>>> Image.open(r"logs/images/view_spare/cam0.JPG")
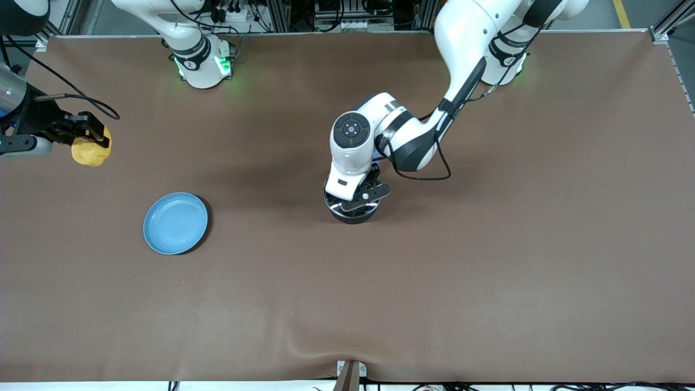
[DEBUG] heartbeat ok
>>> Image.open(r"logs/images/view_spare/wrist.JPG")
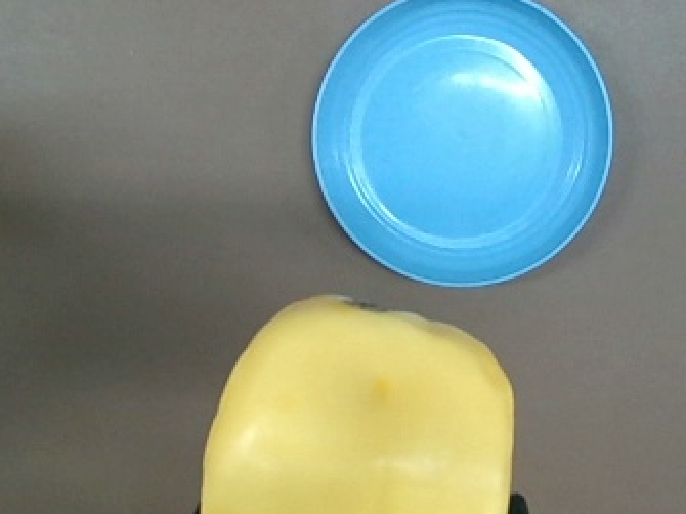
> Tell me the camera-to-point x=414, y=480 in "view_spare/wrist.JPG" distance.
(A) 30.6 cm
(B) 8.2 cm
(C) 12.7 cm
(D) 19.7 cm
C
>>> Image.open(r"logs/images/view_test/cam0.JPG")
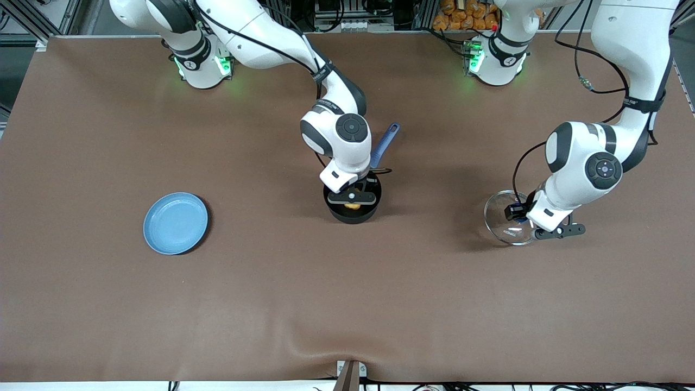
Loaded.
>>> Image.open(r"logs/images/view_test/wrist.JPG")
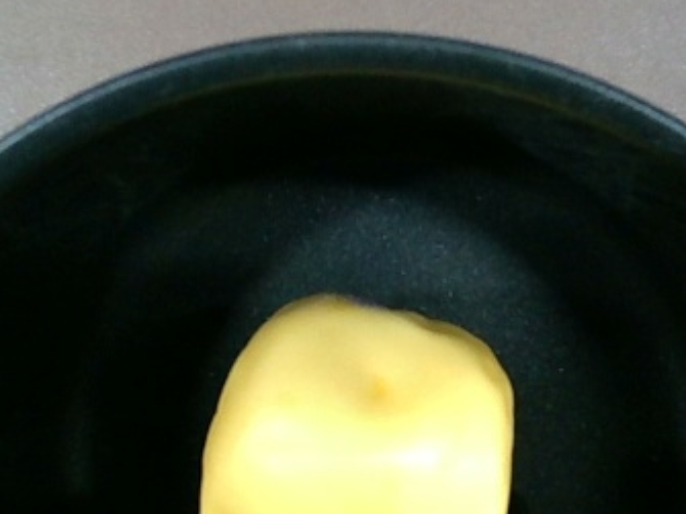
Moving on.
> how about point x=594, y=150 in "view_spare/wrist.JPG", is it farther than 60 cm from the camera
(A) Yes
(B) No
B
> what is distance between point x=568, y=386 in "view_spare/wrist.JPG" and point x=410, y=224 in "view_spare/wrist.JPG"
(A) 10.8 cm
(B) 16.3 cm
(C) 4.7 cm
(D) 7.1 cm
B
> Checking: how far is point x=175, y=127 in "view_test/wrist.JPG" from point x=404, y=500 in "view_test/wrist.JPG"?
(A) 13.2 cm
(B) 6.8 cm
B
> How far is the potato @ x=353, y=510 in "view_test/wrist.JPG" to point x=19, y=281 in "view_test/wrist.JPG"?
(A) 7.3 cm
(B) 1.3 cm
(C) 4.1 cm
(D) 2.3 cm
A
